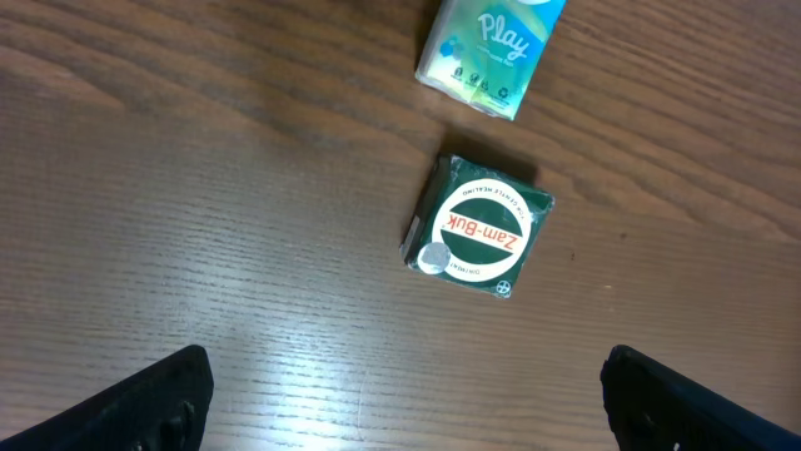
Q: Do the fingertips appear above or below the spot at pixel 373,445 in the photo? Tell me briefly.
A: In the photo, the fingertips are above the spot at pixel 373,445.
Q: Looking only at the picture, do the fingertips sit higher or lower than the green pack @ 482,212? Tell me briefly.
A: The fingertips are lower in the picture.
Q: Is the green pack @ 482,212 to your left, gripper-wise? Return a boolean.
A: false
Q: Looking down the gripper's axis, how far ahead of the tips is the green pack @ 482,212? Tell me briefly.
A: I'd say 121 mm.
